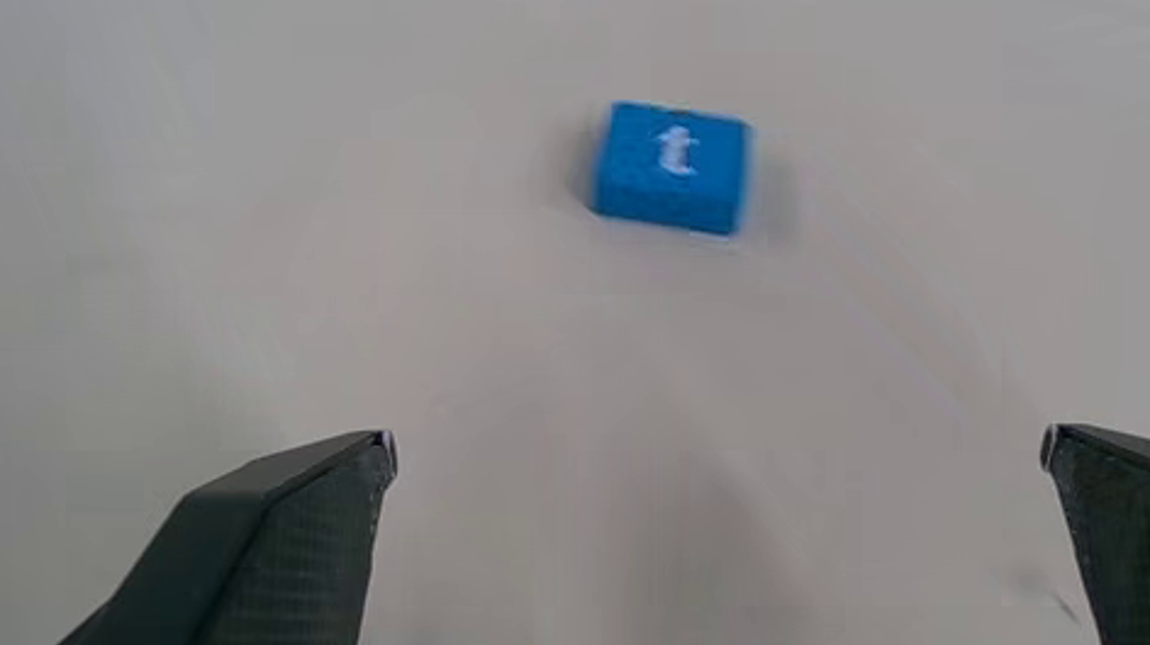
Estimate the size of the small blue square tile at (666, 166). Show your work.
Physical size ≈ 2.7 cm
Endpoints: (601, 156), (743, 179)
Size in pixels = √((743 - 601)² + (179 - 156)²) = 144 px
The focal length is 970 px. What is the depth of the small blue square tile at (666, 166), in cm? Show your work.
Distance from the camera = focal length × physical size / size in pixels = 970 × 2.7 / 144 = 18.2 cm
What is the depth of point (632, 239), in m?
0.185
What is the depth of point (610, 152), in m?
0.182
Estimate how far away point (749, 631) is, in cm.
13.6
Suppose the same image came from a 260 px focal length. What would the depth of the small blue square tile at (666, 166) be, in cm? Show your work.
Distance from the camera = focal length × physical size / size in pixels = 260 × 2.7 / 144 = 4.9 cm
